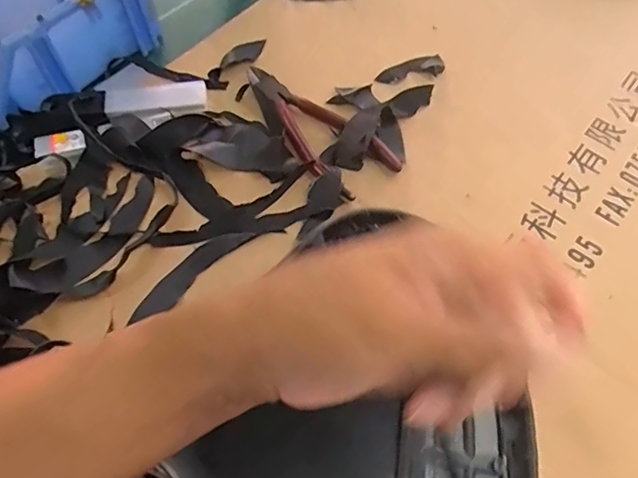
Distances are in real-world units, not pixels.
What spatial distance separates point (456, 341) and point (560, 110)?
0.35 m

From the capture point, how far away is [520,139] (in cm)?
42.5

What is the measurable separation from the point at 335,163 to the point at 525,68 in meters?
0.22

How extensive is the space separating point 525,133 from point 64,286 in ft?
1.22

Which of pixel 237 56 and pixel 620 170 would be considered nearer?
pixel 620 170

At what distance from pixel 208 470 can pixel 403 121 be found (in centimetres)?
30.0

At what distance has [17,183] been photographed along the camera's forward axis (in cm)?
39.5

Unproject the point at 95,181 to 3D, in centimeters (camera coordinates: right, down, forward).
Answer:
(-16.9, -4.3, 39.5)

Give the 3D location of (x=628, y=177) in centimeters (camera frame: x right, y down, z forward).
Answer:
(24.8, -5.0, 40.3)

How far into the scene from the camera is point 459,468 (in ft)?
0.82

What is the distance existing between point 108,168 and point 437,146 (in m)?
0.26

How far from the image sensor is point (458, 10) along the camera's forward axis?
0.54 m

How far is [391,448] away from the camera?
24.8 cm

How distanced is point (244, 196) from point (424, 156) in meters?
0.15

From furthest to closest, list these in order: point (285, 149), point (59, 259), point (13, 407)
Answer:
1. point (285, 149)
2. point (59, 259)
3. point (13, 407)

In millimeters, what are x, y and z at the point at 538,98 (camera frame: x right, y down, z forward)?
(195, -125, 449)

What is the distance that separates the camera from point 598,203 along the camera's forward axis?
38.8 centimetres

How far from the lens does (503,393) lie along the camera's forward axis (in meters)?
0.18

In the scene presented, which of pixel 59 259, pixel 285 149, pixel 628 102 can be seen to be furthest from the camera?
pixel 628 102

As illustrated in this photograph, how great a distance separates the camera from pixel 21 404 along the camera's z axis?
19.9 cm

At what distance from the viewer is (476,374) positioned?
0.17 m

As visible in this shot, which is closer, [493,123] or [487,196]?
[487,196]

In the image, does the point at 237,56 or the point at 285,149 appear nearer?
the point at 285,149
